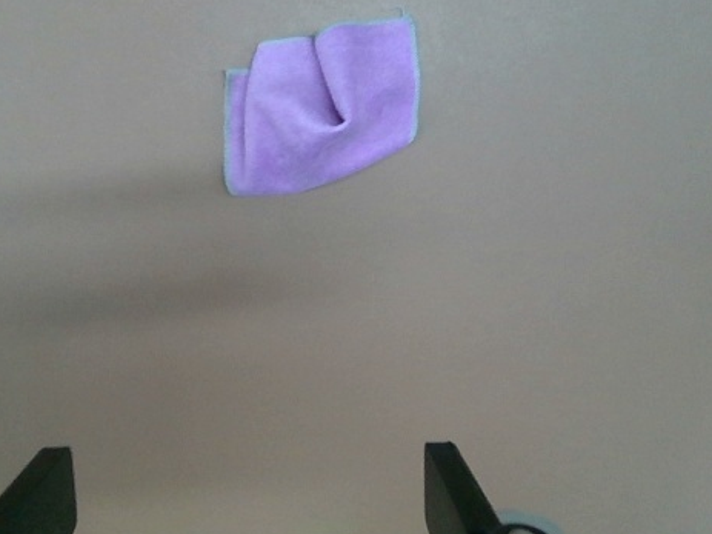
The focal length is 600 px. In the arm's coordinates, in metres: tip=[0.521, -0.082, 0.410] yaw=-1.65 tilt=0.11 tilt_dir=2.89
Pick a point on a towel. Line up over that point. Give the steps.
Towel: at (323, 103)
Where the gripper would land: (284, 201)
Offset right in the image ≈ 0.036 m
Offset up in the image ≈ 0.090 m
Image right, in the arm's axes = (cos(yaw), sin(yaw)) = (cos(-1.65), sin(-1.65)) = (-0.079, -0.997)
Image up, in the arm's axes = (-sin(yaw), cos(yaw)) = (0.997, -0.079)
Move = offset right × image right + offset up × image up = 0.036 × (-0.079, -0.997) + 0.090 × (0.997, -0.079) = (0.087, -0.043) m
New position = tip + move = (0.521, -0.082) + (0.087, -0.043) = (0.608, -0.125) m
Distance to move = √(0.087² + (-0.043)²) = 0.097 m
Lined up before the move (within 0.02 m)? 0.097 ≥ 0.02, so no
